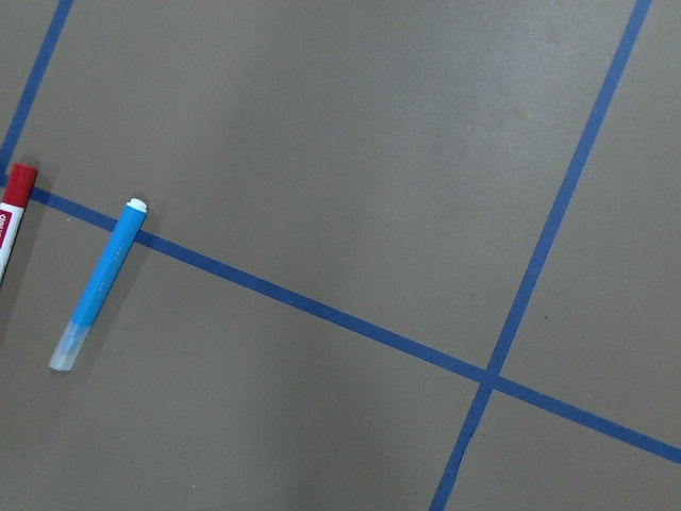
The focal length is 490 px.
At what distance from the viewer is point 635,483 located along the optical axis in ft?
1.143

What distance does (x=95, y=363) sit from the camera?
36.1cm

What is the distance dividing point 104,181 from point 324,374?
0.216 m

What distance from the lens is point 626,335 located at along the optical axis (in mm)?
351

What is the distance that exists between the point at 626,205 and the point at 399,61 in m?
0.195

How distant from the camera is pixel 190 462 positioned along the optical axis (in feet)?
1.172

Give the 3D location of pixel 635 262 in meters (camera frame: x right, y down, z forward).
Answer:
(0.212, 0.006, 0.352)

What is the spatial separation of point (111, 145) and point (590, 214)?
1.164 feet

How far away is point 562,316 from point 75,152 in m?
0.377

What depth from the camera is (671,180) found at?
353 millimetres

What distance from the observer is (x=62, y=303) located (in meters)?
0.363

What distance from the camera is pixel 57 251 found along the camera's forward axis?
364 millimetres

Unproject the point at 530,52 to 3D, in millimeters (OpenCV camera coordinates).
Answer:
(138, -147, 358)

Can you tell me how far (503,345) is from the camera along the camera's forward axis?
1.159ft

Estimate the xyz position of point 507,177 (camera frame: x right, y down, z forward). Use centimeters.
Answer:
(12.0, -5.5, 35.6)

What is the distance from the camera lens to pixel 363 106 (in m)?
0.360

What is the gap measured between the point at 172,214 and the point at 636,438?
0.372 m

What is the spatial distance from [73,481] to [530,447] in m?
0.333
